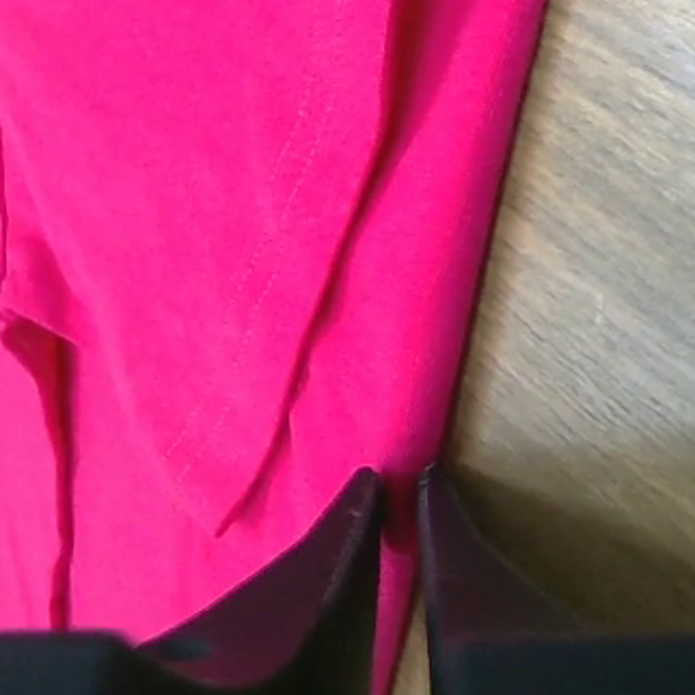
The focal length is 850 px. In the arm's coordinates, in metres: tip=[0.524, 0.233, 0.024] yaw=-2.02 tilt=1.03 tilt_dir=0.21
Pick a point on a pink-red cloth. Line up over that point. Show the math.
Pink-red cloth: at (242, 67)
Going straight down, the gripper lands at: (427, 478)
Offset right in the image ≈ -0.040 m
Offset up in the image ≈ 0.077 m
Image right, in the arm's axes = (cos(yaw), sin(yaw)) = (cos(-2.02), sin(-2.02)) = (-0.434, -0.901)
Image up, in the arm's axes = (-sin(yaw), cos(yaw)) = (0.901, -0.434)
Move = offset right × image right + offset up × image up = -0.040 × (-0.434, -0.901) + 0.077 × (0.901, -0.434) = (0.087, 0.003) m
Goal = tip + move = (0.524, 0.233) + (0.087, 0.003) = (0.611, 0.236) m
Distance to move = √(0.087² + 0.003²) = 0.087 m
Lined up already (within 0.02 m)? 0.087 ≥ 0.02, so no
